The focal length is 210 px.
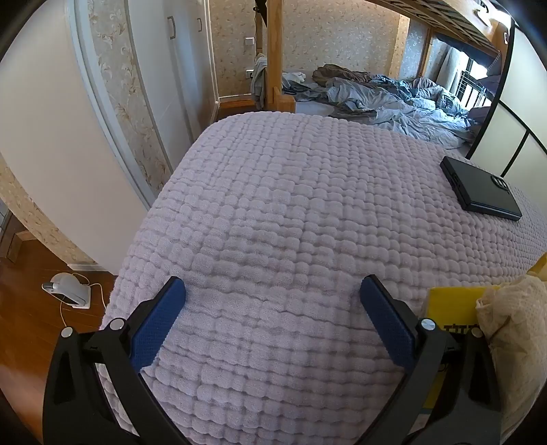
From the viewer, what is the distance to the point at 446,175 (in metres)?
0.167

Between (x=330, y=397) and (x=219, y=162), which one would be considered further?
(x=219, y=162)

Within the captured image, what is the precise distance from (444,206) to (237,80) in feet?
9.068

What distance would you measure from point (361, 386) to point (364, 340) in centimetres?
2.7

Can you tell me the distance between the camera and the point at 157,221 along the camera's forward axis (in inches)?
5.49

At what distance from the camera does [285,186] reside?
15.5cm

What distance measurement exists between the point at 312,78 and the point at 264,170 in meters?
2.145

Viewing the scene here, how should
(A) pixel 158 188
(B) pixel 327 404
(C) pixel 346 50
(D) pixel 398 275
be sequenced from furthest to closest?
(C) pixel 346 50
(A) pixel 158 188
(D) pixel 398 275
(B) pixel 327 404

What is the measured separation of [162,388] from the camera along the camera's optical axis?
0.077m

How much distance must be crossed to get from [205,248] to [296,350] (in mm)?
80

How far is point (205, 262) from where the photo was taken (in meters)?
0.121

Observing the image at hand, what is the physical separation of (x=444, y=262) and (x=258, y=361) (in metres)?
0.139

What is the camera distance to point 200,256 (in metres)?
0.124

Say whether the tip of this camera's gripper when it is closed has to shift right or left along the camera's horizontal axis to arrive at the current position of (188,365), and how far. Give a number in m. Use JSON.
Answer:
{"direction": "left", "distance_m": 0.044}

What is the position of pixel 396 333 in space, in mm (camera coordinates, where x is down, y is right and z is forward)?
(43, 49, 65)

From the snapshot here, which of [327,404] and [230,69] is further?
[230,69]

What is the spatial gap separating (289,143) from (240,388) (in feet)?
0.627

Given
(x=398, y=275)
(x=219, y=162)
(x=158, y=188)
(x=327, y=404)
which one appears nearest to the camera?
(x=327, y=404)

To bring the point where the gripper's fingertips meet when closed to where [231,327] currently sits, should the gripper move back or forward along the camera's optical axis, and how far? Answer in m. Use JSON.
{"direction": "back", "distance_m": 0.030}

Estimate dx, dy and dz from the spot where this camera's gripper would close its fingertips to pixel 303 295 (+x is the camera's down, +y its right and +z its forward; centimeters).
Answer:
(0.4, 1.7, -2.0)

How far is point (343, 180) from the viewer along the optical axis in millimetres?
158

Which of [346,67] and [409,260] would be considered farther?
[346,67]

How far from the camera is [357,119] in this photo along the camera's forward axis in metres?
1.189

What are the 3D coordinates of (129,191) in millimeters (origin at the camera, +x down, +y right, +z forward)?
(-90, -383, 470)

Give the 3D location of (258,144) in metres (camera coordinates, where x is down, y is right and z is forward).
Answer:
(-0.075, -0.013, 0.187)

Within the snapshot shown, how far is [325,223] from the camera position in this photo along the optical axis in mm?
136

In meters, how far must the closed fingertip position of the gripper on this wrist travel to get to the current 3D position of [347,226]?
0.060
